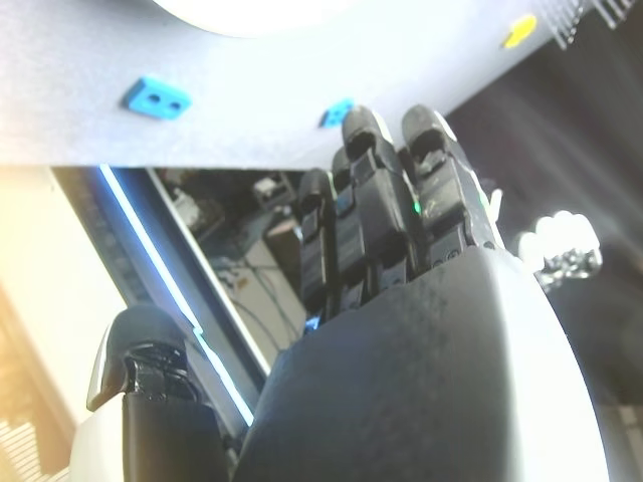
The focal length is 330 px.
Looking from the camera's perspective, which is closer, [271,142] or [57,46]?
[57,46]

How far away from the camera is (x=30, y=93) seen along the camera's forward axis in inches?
7.66

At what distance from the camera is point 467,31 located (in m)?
0.443

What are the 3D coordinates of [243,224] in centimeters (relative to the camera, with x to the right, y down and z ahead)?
(-45.4, -14.6, 149.8)

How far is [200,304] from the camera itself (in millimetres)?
542

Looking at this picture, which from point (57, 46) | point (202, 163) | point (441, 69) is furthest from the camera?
point (441, 69)

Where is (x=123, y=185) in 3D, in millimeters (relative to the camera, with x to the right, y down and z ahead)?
(-358, -116, 535)

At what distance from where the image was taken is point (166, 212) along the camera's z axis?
0.581 metres

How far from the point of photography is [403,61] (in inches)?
16.63

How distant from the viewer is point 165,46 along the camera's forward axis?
22.0 centimetres

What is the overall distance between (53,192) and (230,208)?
1.036 metres

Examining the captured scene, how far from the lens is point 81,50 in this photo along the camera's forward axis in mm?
190

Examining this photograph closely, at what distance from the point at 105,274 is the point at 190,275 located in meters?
0.120

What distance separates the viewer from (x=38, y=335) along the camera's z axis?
427mm

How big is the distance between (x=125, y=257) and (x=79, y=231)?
0.219ft

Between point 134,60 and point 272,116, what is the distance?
0.173 m

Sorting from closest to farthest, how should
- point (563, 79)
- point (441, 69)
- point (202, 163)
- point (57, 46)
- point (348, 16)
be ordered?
point (57, 46)
point (348, 16)
point (202, 163)
point (441, 69)
point (563, 79)

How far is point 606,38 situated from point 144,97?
93.5 centimetres

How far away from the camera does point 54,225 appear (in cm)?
45.0

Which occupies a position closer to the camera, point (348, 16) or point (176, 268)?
point (348, 16)

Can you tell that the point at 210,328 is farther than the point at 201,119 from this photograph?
Yes

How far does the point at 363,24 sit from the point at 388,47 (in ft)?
0.222

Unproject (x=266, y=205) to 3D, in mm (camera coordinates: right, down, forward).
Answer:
(-361, -241, 1550)
